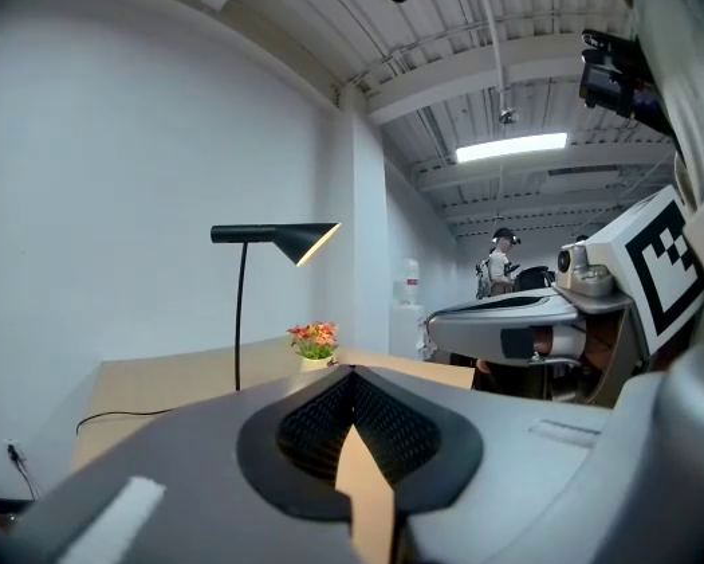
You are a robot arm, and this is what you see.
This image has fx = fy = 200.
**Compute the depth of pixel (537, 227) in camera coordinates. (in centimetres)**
Roughly 393.4 centimetres.

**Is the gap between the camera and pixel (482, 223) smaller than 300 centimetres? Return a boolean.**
False

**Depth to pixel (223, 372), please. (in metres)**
Roughly 0.599 metres.

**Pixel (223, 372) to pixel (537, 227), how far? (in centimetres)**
Roughly 630.0 centimetres.

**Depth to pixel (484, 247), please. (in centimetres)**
Roughly 432.7 centimetres.

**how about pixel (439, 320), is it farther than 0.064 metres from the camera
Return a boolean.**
True

